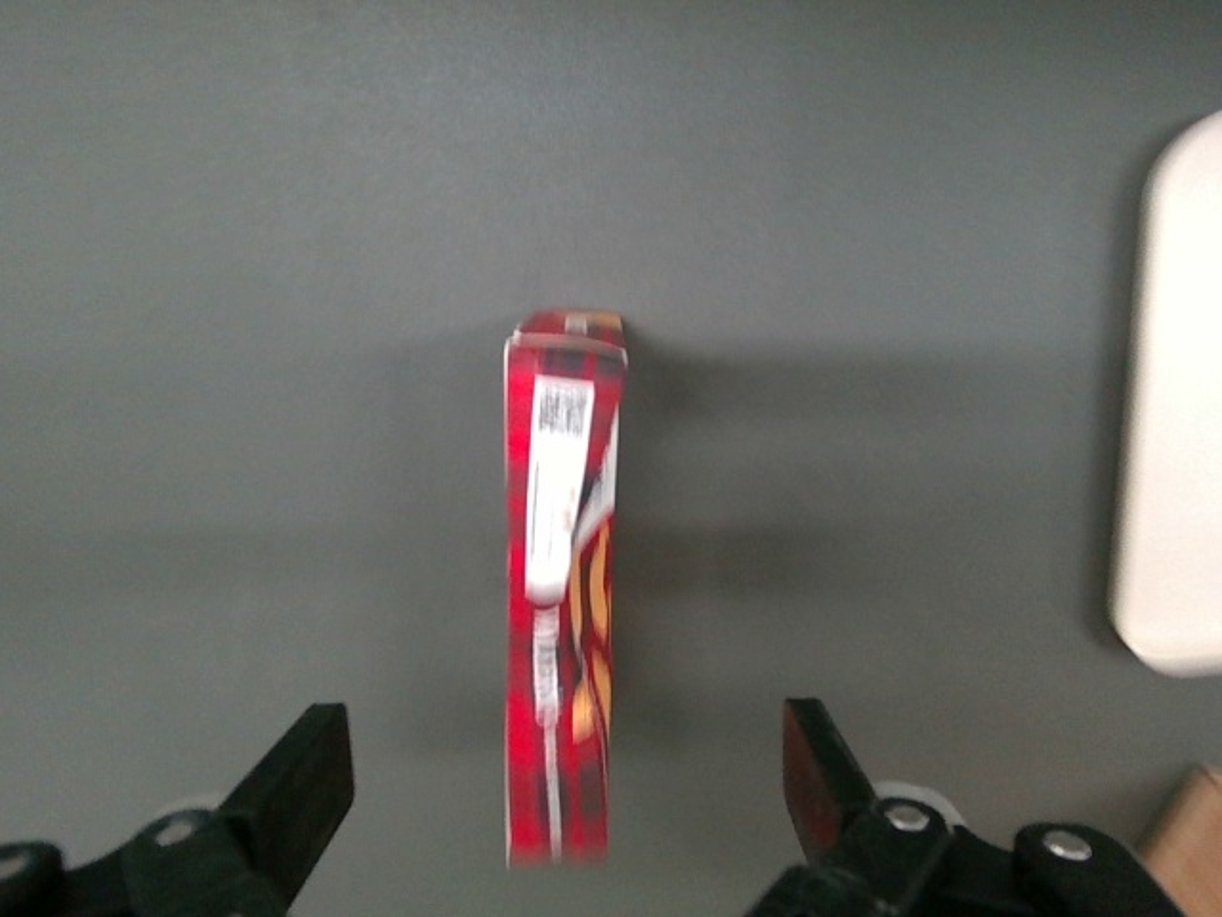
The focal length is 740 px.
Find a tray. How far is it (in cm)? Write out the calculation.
Location: (1167, 419)
Opposite edges: (1167, 151), (1167, 673)
Size in the image = 673 - 151 = 522 px
Physical size: about 26.0 cm
Depth = focal length * physical size / size in the image = 740 * 26.0 / 522 = 36.9 cm
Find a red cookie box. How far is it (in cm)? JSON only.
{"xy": [566, 650], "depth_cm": 26.8}
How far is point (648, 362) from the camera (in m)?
0.343
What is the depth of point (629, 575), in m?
0.374
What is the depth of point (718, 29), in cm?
30.4
